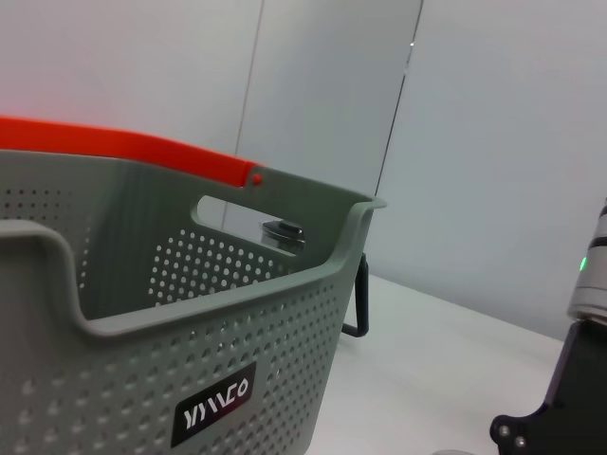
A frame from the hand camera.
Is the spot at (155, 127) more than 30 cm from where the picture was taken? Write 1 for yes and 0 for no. 1
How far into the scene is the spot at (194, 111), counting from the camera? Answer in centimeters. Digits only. 59.1
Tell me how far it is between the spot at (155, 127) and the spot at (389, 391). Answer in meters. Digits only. 0.340
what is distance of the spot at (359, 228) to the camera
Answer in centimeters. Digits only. 34.7
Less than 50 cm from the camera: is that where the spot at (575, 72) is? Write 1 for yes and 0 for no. 0
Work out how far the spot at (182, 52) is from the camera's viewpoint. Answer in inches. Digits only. 21.8
